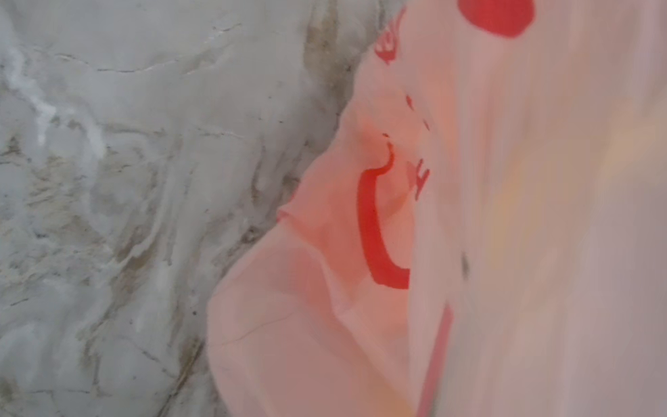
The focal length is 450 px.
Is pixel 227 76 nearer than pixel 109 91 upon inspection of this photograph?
Yes

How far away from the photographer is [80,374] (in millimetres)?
295

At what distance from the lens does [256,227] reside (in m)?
0.27

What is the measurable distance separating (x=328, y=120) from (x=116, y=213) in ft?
0.44

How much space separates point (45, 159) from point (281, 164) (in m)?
0.15

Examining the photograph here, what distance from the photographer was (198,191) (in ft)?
0.93

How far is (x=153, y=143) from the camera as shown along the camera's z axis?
0.30 metres

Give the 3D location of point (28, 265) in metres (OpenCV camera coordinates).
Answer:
(-0.174, 0.030, 0.316)

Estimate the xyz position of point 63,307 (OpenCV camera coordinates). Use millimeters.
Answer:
(-149, 52, 304)

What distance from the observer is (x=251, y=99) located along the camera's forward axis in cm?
27.8

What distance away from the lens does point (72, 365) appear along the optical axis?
29.7 cm

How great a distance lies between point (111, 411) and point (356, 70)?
0.726 ft

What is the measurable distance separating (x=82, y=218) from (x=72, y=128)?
0.05 metres

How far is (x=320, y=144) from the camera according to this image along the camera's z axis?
259 mm

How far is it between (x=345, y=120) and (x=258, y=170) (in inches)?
2.27

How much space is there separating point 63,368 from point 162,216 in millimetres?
97

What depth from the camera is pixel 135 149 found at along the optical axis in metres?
0.30

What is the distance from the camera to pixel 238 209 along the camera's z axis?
272 millimetres

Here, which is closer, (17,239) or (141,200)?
(141,200)

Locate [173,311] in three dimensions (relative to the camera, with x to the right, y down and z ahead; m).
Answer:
(-0.084, 0.053, 0.279)
